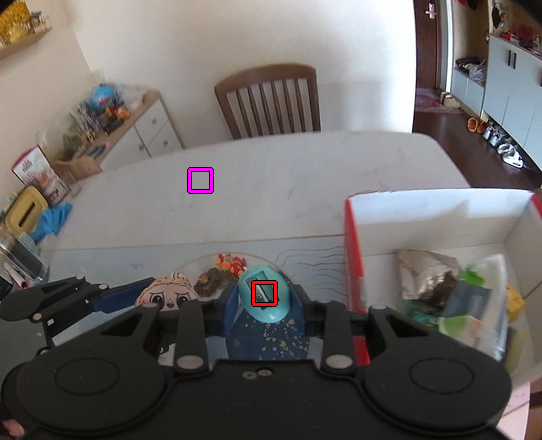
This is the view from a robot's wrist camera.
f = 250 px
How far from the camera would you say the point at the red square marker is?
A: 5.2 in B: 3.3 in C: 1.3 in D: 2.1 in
A
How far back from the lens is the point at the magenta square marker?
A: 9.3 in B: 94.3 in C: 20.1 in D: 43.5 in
C
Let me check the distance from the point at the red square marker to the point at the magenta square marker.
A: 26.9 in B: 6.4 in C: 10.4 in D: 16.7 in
D
